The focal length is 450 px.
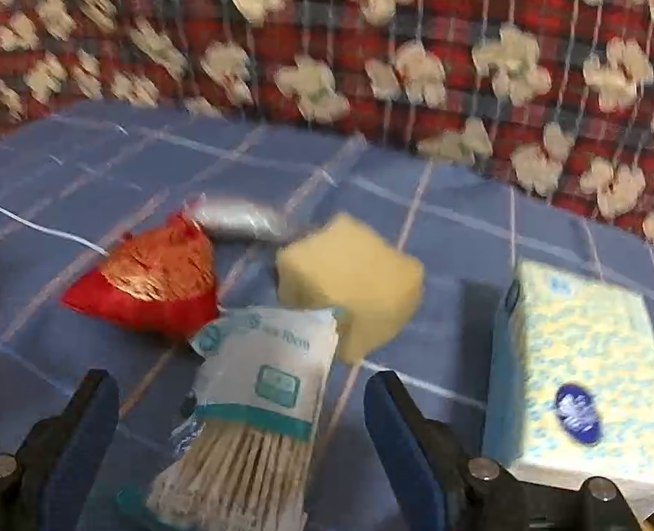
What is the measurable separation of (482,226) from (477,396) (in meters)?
0.18

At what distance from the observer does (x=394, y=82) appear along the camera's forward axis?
1.292 feet

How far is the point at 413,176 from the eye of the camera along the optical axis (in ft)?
1.33

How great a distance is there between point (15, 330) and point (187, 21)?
0.36 metres

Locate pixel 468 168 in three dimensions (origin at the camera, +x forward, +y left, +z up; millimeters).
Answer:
(432, -147, 97)

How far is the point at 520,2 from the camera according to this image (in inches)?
12.21

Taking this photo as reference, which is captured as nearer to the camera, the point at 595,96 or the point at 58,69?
the point at 595,96

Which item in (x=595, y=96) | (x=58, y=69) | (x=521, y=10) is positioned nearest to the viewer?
(x=521, y=10)

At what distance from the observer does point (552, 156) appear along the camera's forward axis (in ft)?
1.30

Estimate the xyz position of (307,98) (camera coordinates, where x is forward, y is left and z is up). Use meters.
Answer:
(0.431, 0.016, 0.169)

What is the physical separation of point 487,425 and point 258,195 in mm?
237

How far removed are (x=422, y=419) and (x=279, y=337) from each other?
0.291 feet

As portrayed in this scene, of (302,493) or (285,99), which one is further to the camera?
(285,99)

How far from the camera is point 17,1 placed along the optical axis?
1.478ft

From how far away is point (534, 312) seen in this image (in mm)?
197

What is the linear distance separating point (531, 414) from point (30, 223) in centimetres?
33.4

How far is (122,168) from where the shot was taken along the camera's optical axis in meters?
0.35

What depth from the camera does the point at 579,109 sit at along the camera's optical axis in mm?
355

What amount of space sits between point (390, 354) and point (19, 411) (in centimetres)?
19.0

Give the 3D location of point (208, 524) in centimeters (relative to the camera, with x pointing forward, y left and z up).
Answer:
(12.7, 3.6, -8.7)

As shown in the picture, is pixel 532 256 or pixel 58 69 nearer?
pixel 532 256

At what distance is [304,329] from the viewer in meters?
0.18

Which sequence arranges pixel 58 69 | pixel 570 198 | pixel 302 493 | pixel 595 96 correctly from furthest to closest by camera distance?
1. pixel 58 69
2. pixel 570 198
3. pixel 595 96
4. pixel 302 493
